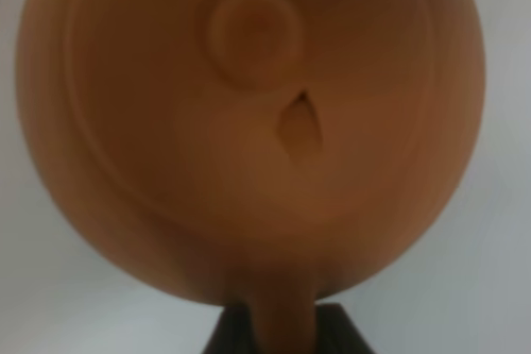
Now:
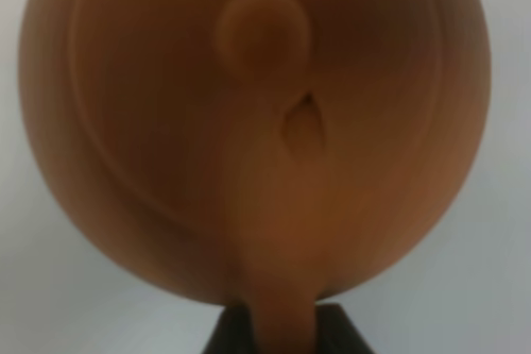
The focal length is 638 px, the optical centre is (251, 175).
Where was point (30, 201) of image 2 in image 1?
out of view
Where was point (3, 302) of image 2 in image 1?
out of view
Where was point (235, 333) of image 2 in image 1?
on the gripper
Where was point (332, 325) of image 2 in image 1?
on the gripper
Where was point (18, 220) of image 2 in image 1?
out of view
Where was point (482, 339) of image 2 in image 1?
out of view
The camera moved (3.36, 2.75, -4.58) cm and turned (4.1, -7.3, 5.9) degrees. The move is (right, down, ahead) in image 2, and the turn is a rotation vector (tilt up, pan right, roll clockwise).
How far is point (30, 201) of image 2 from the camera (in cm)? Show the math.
Same point in image 1: out of view, so can't triangulate
Estimated depth ≈ 23.9 cm
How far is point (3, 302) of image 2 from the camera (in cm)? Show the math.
Same point in image 1: out of view, so can't triangulate
Estimated depth ≈ 24.4 cm
